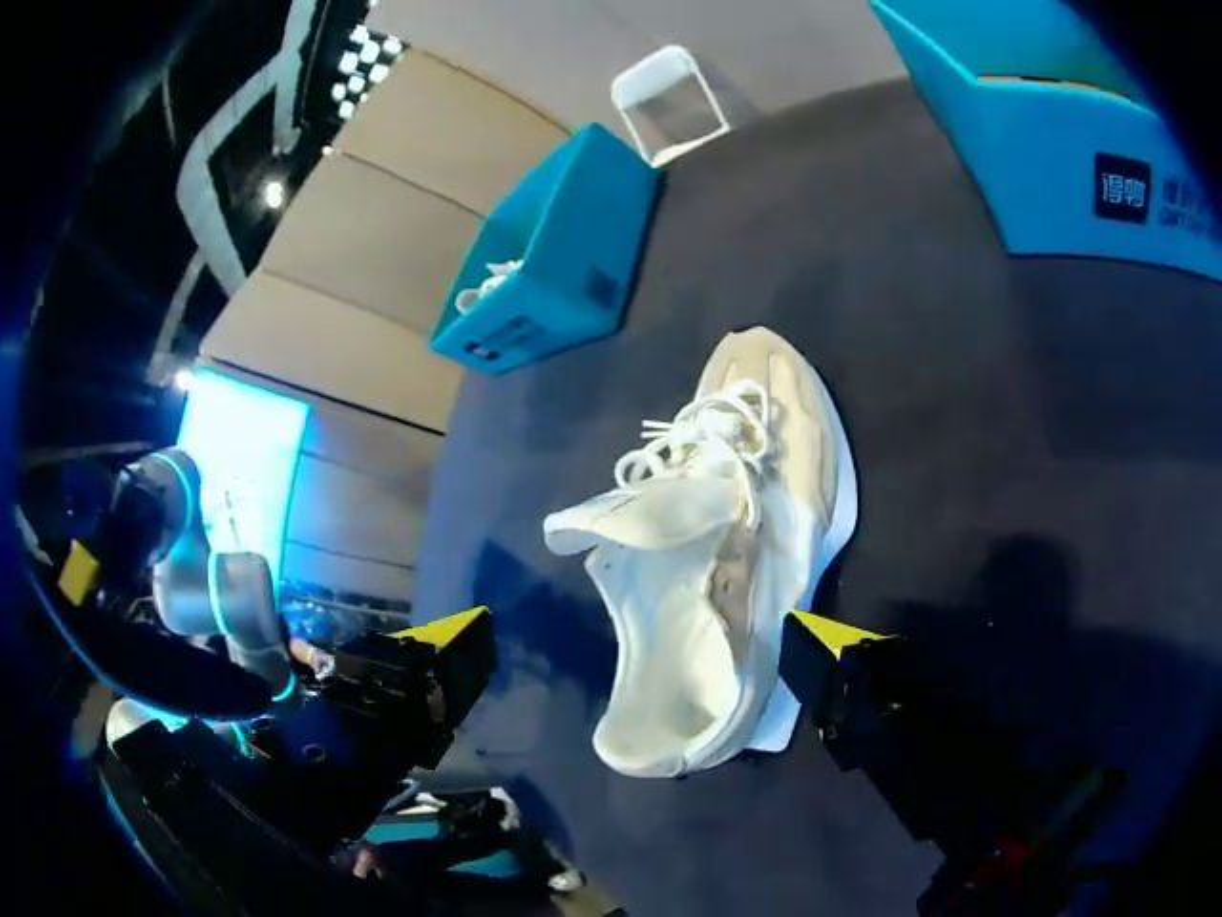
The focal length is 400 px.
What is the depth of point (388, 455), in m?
1.64
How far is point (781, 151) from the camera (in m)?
0.33
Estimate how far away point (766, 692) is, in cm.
17.4
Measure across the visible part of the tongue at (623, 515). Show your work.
Actual size ~ 8.5 cm
Opposite edges: (545, 520), (740, 509)
Size in pixels = sqrt((740 - 545)**2 + (520 - 509)**2) = 195 px
